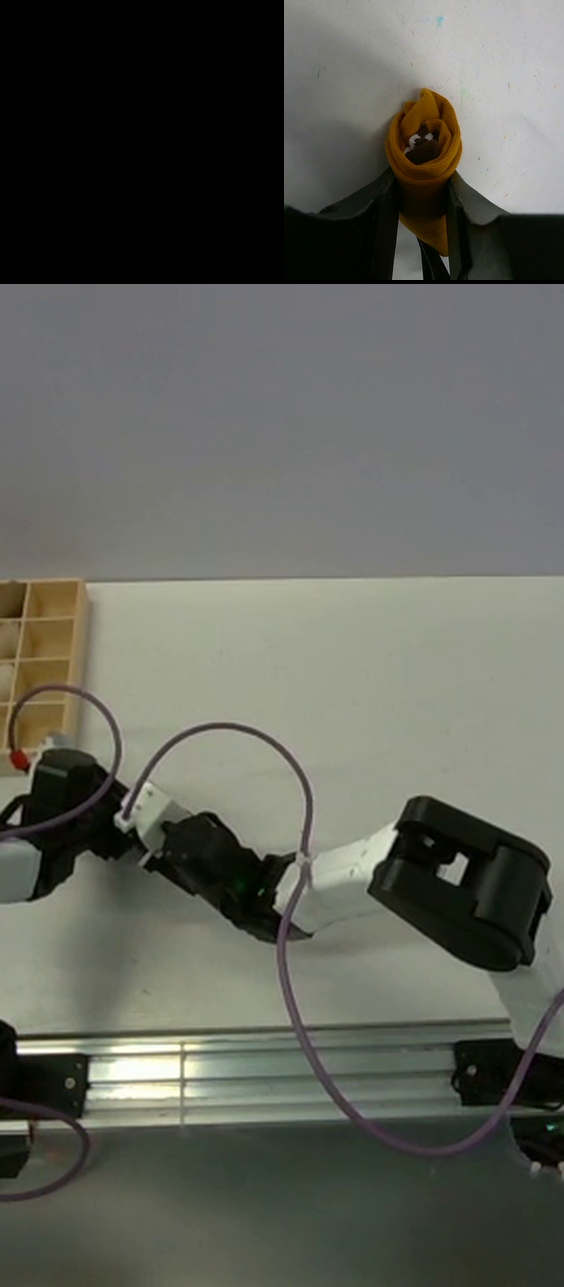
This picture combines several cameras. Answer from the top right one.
Of the point at (435,58) and the point at (357,53), which is a longer way from the camera? Answer in a sentence.
Answer:
The point at (435,58) lies farther out.
Of the point at (540,168) and the point at (471,52), which is a longer way from the camera? Answer in a sentence.
Answer:
The point at (540,168) lies farther out.
Of the socks near (423,154) and the point at (292,31), which is a longer way from the camera? Answer in a sentence.
Answer:
The socks near (423,154) lie farther out.
How far from the camera would you say the point at (472,58) is? (Unit: centimetres) Tell me briefly.
Answer:
About 17 cm from the camera.
Give me the depth of the point at (444,242). (Unit: centimetres) Answer in a sentence.
Answer:
I'd estimate 15 cm.
I'd like to know the distance between the socks near (423,154) and the point at (435,58). (Unit: centimetres) Tell me briefly.
Answer:
Looks like 6 cm.
Using depth, how far is the point at (292,31) from the point at (444,242)? (Unit: centimetres) Tell me briefly.
Answer:
Straight line: 14 cm.
